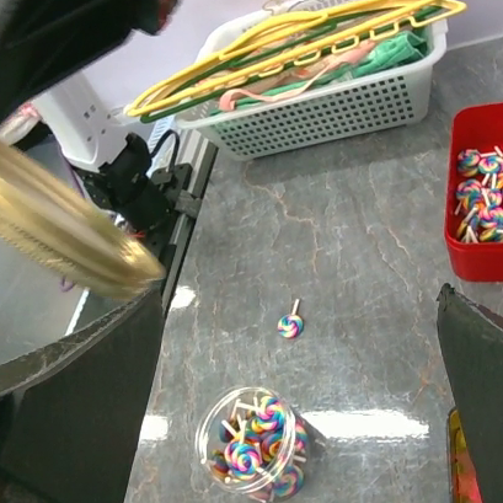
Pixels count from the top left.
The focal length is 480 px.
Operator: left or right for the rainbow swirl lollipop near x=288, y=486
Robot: Looks like left.
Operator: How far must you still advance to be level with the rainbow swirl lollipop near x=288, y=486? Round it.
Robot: It's 0.02m.
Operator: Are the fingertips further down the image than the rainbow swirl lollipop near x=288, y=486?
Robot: No.
